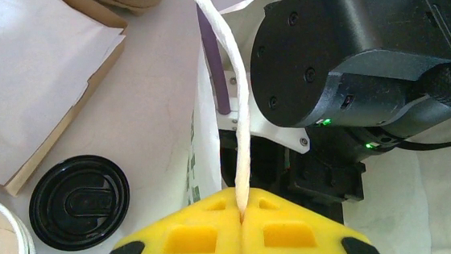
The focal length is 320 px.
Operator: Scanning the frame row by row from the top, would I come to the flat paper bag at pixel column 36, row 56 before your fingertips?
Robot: Yes.
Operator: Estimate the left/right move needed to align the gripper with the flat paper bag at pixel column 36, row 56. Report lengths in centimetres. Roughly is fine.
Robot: Roughly 23 centimetres to the left.
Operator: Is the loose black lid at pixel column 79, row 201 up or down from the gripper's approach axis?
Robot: It's down.
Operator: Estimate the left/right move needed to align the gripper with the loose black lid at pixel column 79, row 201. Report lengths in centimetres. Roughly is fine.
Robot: Roughly 16 centimetres to the left.
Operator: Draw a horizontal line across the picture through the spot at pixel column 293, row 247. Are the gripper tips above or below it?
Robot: In the picture, the gripper tips are above the spot at pixel column 293, row 247.
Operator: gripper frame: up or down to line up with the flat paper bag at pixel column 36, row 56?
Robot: Move down.
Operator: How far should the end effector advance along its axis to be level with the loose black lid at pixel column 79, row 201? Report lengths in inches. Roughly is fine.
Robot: 7 inches.
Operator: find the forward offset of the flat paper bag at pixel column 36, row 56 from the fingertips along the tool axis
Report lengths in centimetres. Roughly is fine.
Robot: 26 centimetres from the fingertips.
